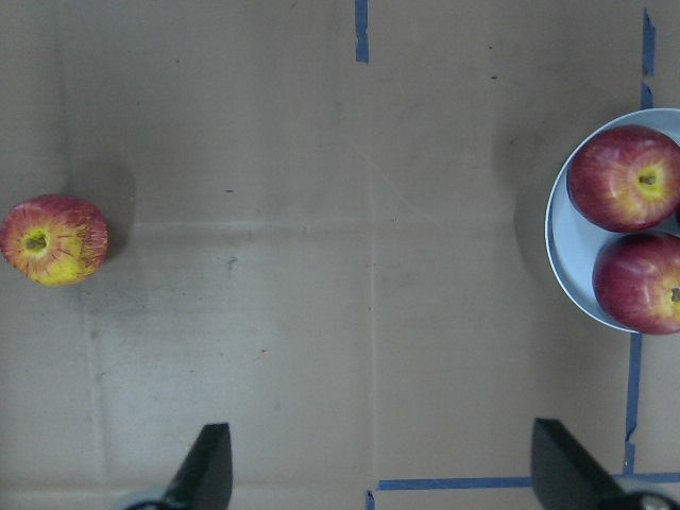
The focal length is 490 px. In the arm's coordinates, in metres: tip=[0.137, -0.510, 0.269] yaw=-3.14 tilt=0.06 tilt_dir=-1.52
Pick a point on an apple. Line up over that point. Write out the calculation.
Apple: pixel (53, 234)
Where the gripper would land: (358, 305)
Offset right in the image ≈ -0.221 m
Offset up in the image ≈ 0.067 m
Image right, in the arm's axes = (cos(yaw), sin(yaw)) = (cos(-3.14), sin(-3.14)) = (-1.000, -0.002)
Image up, in the arm's axes = (-sin(yaw), cos(yaw)) = (0.002, -1.000)
Move = offset right × image right + offset up × image up = -0.221 × (-1.000, -0.002) + 0.067 × (0.002, -1.000) = (0.221, -0.067) m
Goal = tip + move = (0.137, -0.510) + (0.221, -0.067) = (0.358, -0.577) m
Length of the move = √(0.221² + (-0.067)²) = 0.231 m
Lined up to begin with (within 0.02 m)? 0.231 ≥ 0.02, so no
